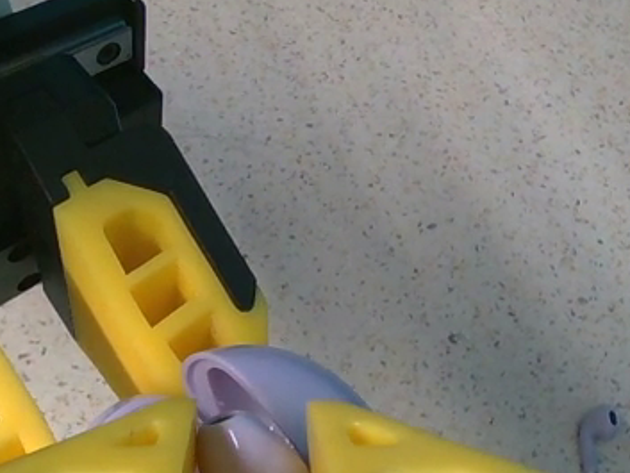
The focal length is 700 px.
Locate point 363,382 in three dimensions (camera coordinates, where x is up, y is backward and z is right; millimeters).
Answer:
(-71, -354, 23)

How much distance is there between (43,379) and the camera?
13.37 inches

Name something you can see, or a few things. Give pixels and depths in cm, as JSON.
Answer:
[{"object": "loose earbud", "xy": [596, 434], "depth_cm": 34.6}]

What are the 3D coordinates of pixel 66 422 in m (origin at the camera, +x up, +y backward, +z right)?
(-0.089, -0.331, -0.119)

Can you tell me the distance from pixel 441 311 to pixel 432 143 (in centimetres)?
10.7

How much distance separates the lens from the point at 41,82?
0.123 metres

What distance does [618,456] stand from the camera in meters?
0.348

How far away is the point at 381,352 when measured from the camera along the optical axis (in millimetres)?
362

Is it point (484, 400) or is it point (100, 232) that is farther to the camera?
point (484, 400)

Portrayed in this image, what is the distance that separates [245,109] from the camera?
428 mm

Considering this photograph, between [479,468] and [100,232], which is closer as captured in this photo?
[479,468]

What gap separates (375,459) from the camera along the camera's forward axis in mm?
75

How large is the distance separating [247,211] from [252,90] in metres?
0.088

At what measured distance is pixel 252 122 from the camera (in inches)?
16.69

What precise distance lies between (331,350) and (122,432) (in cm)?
28.3

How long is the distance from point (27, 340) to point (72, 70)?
25.7cm

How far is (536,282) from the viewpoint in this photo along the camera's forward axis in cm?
38.7

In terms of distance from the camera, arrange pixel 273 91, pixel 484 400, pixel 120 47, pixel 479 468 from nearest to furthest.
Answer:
pixel 479 468, pixel 120 47, pixel 484 400, pixel 273 91
